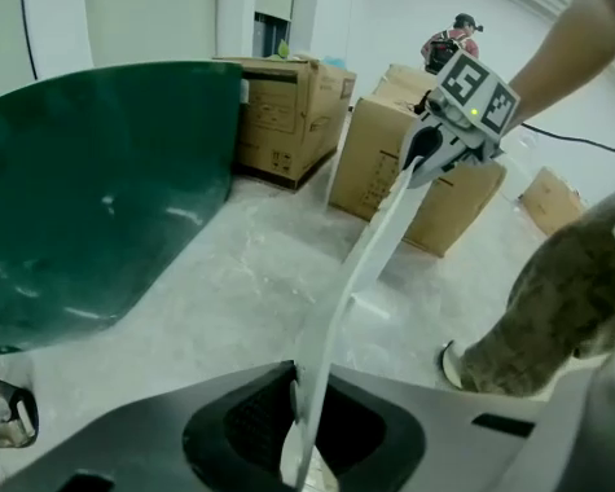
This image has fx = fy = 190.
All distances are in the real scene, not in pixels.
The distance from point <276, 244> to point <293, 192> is 34.9 cm.
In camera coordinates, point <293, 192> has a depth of 93.6 cm.
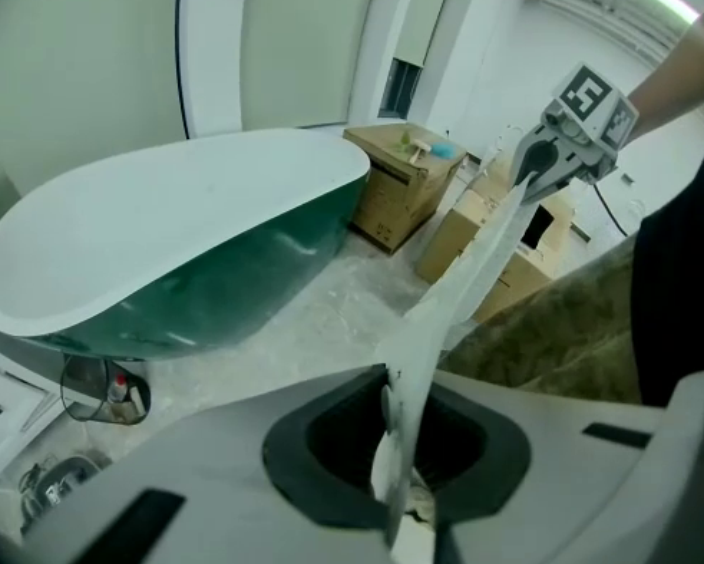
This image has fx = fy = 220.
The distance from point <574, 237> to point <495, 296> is 265.9 cm.
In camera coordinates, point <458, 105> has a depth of 187.6 cm.
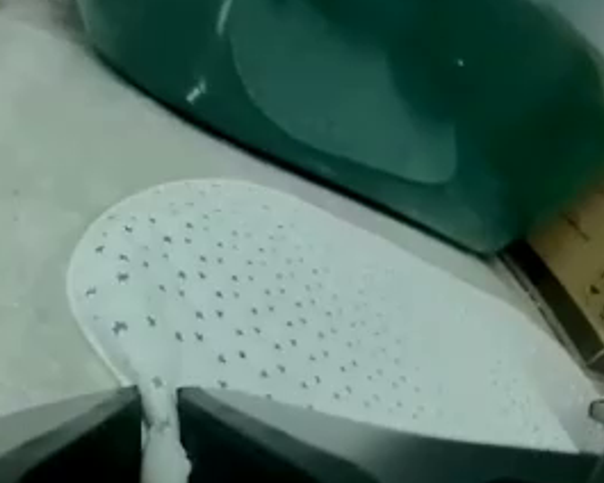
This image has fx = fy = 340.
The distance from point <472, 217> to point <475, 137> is 17.3 cm.
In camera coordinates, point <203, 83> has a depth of 31.2 cm.
